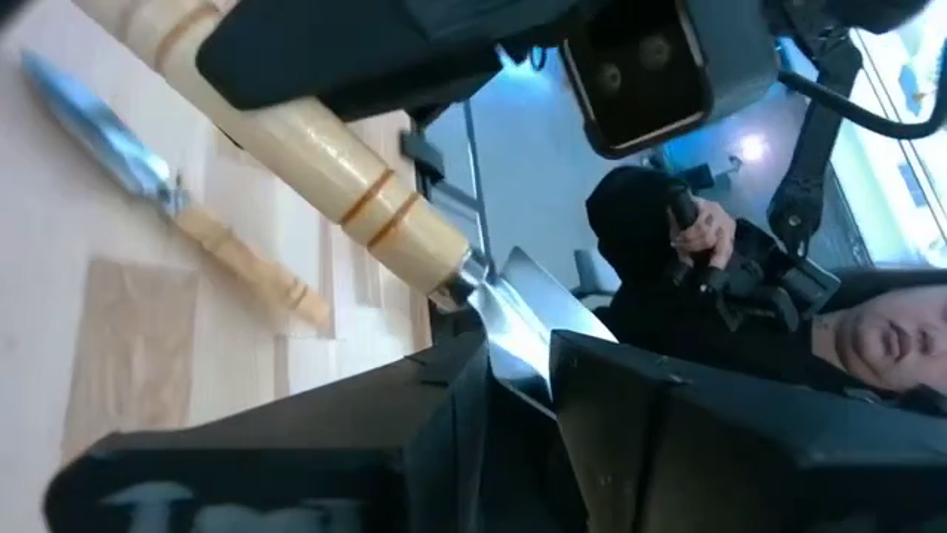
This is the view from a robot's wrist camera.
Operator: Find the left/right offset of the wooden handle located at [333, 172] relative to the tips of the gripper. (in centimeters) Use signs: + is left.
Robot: 3.9
